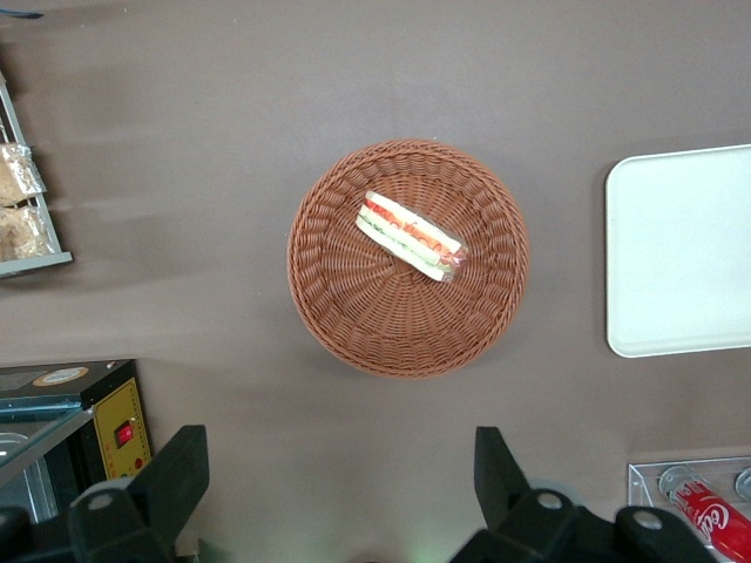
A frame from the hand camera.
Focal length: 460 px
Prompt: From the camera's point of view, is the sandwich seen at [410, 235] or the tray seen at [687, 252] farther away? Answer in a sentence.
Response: Of the tray seen at [687, 252] and the sandwich seen at [410, 235], the more distant from the viewpoint is the tray.

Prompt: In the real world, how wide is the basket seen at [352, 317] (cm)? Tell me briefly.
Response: Width-wise, the basket seen at [352, 317] comes in at 29.1cm.

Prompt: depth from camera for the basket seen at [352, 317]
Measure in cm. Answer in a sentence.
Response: In this image, the depth of the basket seen at [352, 317] is roughly 61.1cm.

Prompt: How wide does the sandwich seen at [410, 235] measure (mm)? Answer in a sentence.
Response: The real-world width of the sandwich seen at [410, 235] is close to 51mm.

